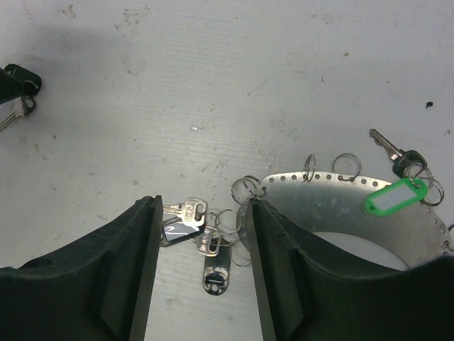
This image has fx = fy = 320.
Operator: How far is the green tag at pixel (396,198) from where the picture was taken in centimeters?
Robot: The depth is 25.4 cm.
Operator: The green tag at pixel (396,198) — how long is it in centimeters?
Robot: It measures roughly 5.2 cm.
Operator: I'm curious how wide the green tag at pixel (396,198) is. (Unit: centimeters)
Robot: 2.1 cm or so.
